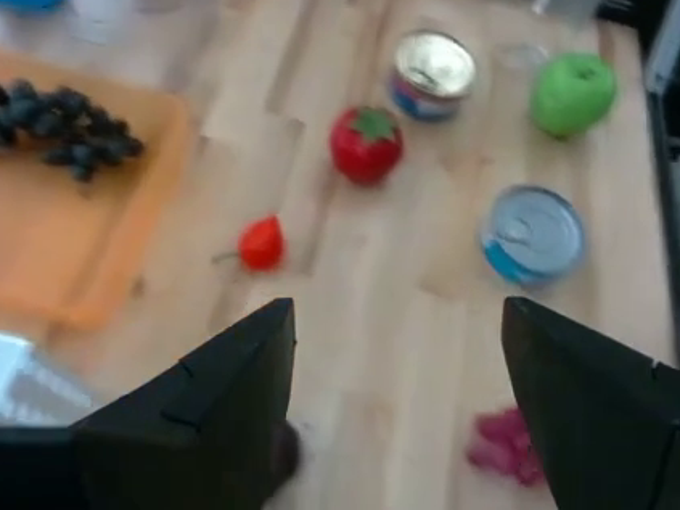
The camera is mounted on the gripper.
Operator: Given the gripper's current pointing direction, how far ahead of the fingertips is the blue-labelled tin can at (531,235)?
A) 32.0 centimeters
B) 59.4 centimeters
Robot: A)
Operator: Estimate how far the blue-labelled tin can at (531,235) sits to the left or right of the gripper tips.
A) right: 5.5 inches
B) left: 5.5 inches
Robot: A)
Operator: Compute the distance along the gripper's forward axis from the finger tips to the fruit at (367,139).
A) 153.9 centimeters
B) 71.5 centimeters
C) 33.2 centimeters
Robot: C)
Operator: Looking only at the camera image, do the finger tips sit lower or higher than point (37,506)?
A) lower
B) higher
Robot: B)
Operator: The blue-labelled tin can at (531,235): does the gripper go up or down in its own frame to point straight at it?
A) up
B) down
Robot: B)
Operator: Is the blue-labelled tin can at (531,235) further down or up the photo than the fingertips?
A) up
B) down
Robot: A)
